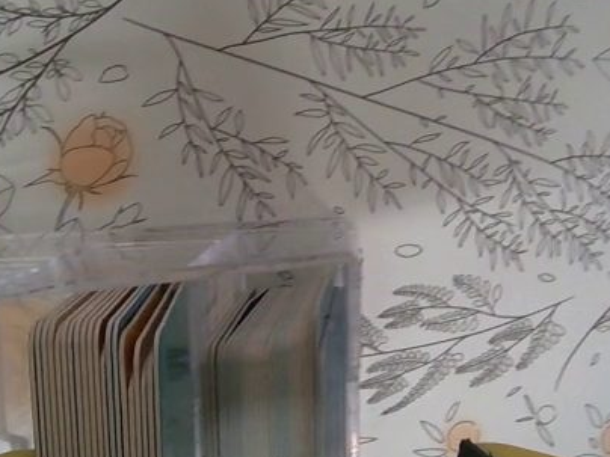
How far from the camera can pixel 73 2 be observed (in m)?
0.14

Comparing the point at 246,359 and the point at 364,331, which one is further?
the point at 364,331

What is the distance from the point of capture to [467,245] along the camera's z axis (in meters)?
0.17

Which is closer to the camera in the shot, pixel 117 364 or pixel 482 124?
pixel 117 364

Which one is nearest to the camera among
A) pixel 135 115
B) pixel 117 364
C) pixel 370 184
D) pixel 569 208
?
pixel 117 364

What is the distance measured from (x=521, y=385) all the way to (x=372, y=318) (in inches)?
2.19

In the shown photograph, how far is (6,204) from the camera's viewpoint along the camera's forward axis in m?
0.14

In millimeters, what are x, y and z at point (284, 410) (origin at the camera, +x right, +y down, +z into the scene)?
(-3, 26, 84)

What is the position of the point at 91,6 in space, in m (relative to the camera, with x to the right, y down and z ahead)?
(-0.051, -0.053, 0.137)

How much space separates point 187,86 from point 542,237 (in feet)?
0.37

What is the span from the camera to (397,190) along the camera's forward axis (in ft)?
0.55

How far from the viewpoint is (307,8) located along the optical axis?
0.504ft

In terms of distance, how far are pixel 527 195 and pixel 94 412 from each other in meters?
0.14

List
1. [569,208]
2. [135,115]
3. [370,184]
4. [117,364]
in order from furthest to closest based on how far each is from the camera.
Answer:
[569,208] > [370,184] > [135,115] > [117,364]

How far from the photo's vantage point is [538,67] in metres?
0.18

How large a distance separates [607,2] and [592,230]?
6.7 centimetres

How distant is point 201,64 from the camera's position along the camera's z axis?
14.7cm

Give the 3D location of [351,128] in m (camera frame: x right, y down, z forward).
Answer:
(0.012, -0.026, 0.160)

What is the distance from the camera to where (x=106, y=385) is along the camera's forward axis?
0.08 m

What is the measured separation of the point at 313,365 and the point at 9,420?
3.80 inches

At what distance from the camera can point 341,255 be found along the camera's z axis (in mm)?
163

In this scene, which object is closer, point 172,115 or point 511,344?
point 172,115

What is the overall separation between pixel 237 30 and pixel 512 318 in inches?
4.53
